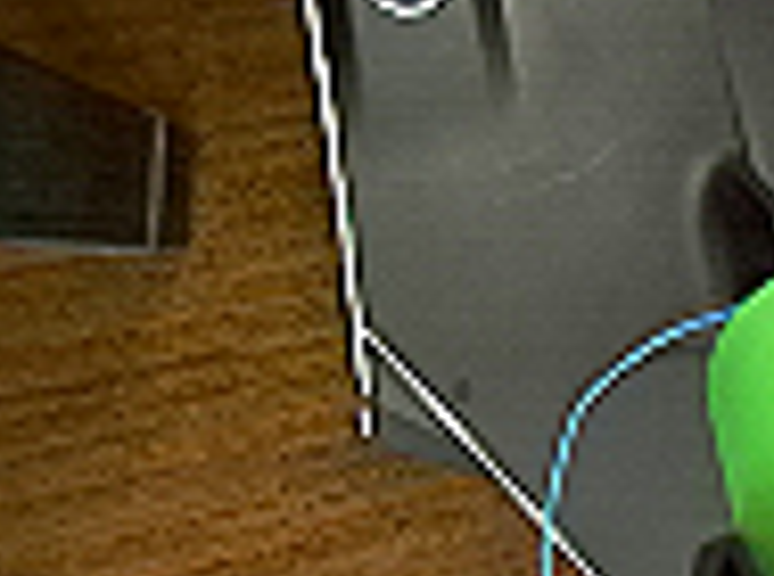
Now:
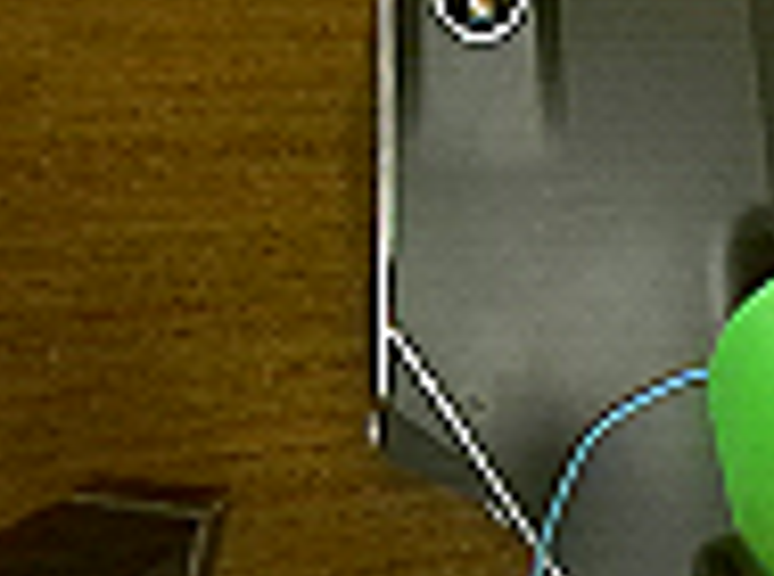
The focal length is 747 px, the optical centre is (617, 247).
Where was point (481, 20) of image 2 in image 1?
out of view
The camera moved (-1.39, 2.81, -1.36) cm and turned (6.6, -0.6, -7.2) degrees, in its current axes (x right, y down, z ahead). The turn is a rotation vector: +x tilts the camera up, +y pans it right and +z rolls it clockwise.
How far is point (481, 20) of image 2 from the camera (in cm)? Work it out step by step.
Same point in image 1: out of view, so can't triangulate
Depth by eye ≈ 43.5 cm
